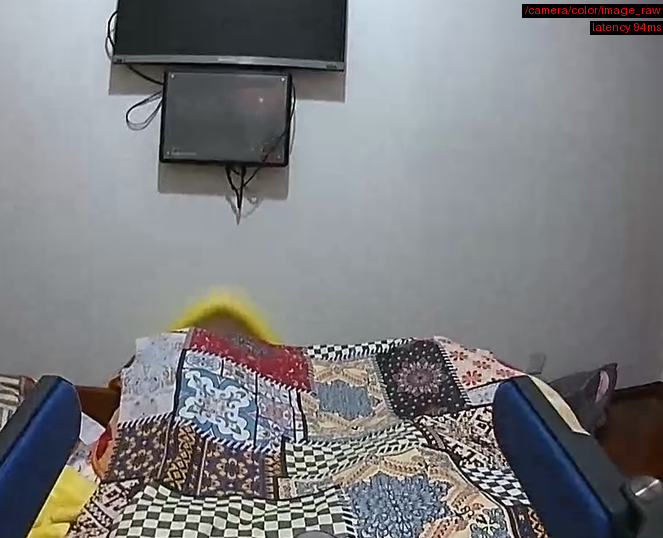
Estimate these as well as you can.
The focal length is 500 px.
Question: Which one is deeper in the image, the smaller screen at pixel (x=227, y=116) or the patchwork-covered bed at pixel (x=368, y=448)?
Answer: the smaller screen

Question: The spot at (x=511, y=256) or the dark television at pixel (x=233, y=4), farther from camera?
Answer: the spot at (x=511, y=256)

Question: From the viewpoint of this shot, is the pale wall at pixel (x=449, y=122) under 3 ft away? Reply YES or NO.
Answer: NO

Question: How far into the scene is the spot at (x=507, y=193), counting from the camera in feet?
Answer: 5.6 ft

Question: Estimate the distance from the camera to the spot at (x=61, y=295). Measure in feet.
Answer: 5.0 ft

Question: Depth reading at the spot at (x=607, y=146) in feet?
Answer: 5.8 ft

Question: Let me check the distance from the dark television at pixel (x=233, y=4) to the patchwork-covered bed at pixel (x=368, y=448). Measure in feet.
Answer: 4.3 ft

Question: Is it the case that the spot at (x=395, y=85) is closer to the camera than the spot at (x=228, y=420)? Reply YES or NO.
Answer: NO

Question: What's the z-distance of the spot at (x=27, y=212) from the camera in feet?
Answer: 4.7 ft

